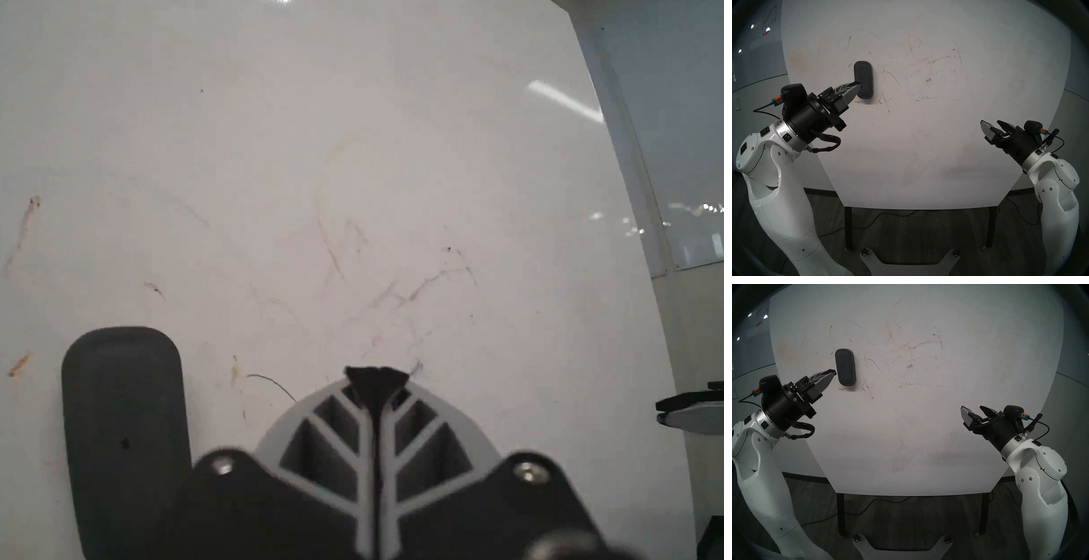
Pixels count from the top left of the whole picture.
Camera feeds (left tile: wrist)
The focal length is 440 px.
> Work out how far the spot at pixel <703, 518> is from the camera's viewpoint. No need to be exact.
69 in.
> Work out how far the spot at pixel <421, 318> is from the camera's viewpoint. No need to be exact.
15 in.
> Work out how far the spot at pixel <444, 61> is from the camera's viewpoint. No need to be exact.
19 in.
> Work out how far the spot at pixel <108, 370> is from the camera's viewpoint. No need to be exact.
8 in.
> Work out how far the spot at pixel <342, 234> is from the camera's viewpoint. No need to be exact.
14 in.
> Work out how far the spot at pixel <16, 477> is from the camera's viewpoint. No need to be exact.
8 in.
